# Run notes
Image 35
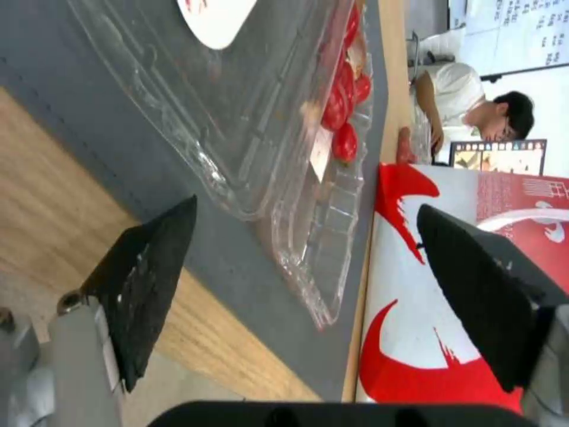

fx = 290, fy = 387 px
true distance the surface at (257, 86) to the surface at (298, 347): 14.0 cm
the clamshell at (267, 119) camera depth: 16.4 cm
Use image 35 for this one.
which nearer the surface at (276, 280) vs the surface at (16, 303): the surface at (16, 303)
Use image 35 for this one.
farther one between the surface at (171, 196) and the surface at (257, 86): the surface at (257, 86)
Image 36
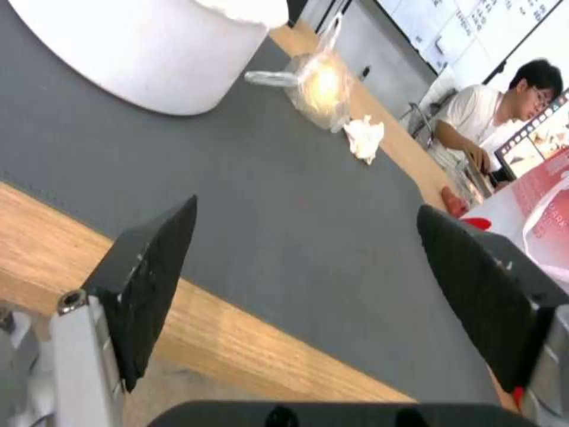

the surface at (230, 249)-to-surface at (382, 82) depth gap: 302.7 cm
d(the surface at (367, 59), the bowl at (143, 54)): 331.1 cm
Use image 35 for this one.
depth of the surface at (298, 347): 21.3 cm
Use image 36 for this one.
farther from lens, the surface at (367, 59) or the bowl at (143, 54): the surface at (367, 59)
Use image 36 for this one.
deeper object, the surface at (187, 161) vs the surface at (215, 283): the surface at (187, 161)
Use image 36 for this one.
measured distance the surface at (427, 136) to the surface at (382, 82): 139.8 cm
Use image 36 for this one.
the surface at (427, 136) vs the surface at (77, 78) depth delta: 184.3 cm
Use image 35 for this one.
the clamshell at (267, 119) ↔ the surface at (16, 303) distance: 12.3 cm
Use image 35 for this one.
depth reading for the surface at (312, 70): 21.0 cm
